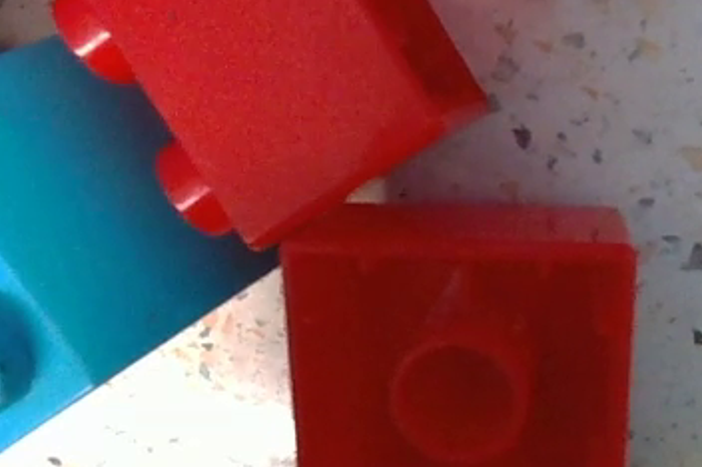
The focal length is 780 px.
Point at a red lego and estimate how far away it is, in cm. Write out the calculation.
Position in the image: (461, 334)
Endpoints: (300, 464), (623, 464)
Apparent span = 623 - 300 = 323 px
Real span ≈ 3.1 cm
Depth = focal length × real span / apparent span = 780 × 3.1 / 323 = 7.5 cm
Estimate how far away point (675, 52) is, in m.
0.084
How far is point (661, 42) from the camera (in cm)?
8.4
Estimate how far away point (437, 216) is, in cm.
8.0
